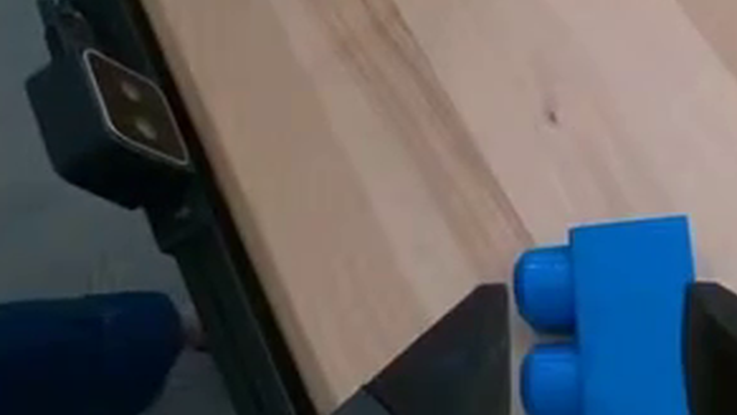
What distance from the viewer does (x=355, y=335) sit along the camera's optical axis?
30.6 centimetres

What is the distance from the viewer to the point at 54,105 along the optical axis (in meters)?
0.327

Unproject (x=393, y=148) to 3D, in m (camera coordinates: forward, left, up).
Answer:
(0.322, -0.011, 0.023)

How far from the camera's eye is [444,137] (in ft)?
1.036

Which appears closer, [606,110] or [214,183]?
[606,110]

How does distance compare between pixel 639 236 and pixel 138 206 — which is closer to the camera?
pixel 639 236

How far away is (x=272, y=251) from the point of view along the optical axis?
328 millimetres

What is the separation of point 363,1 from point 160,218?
119mm

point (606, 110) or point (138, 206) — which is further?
point (138, 206)

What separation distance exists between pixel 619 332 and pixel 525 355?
31 mm

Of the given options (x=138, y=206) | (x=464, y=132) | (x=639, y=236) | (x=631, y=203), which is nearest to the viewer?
(x=639, y=236)

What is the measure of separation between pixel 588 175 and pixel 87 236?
1.217 m

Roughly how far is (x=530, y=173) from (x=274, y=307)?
10.9cm

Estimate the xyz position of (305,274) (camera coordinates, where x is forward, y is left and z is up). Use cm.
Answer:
(32.0, 2.2, -2.5)

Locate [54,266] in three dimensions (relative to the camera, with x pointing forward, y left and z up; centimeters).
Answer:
(140.1, 47.6, -9.1)

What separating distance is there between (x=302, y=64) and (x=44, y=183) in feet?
3.965

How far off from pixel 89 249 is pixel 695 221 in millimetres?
1237

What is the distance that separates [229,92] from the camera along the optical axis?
1.170ft

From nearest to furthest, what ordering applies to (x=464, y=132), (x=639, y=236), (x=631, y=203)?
1. (x=639, y=236)
2. (x=631, y=203)
3. (x=464, y=132)

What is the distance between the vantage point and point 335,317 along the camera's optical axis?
0.311 meters

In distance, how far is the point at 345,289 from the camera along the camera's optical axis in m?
0.313

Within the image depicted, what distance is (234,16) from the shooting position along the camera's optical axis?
0.367 metres

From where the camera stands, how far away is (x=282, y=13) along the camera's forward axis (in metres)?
0.359
